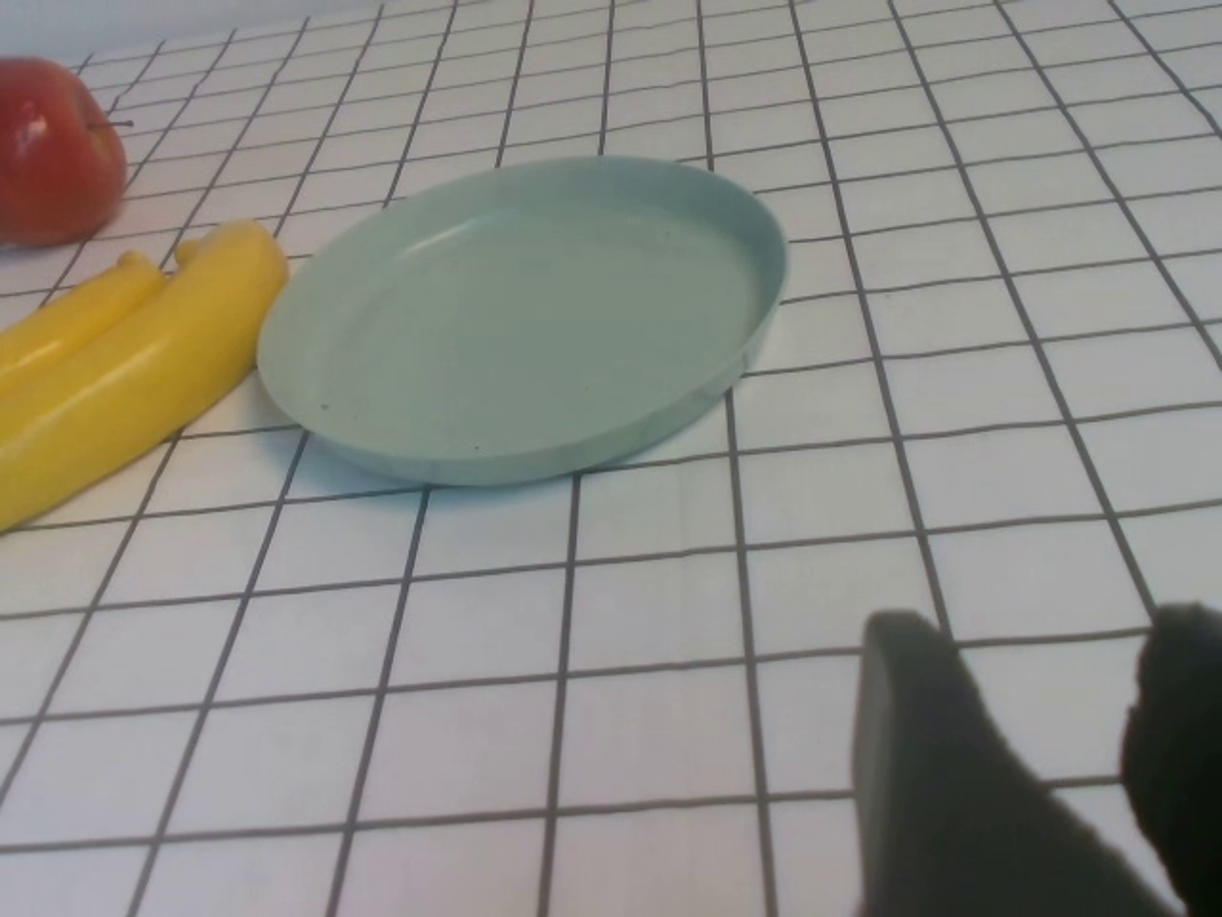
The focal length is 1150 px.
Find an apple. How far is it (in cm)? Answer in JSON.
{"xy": [62, 148], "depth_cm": 51.2}
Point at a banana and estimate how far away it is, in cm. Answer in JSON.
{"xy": [149, 373], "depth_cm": 40.3}
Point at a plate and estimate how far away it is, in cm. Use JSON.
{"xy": [524, 323], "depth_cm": 43.5}
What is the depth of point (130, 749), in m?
0.313
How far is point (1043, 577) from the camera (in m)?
0.303
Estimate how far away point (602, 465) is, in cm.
37.1
